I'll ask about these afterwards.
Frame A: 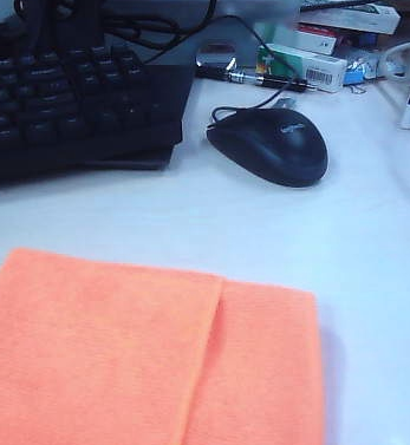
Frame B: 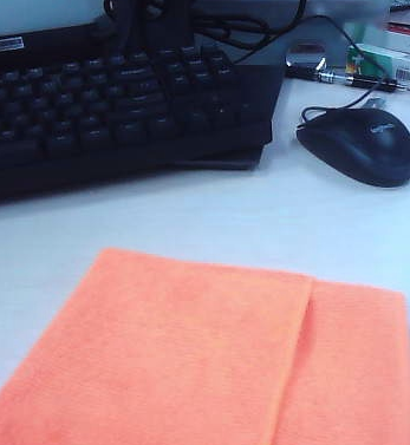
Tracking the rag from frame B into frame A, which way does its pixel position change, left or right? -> left
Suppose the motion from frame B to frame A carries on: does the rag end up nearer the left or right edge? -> left
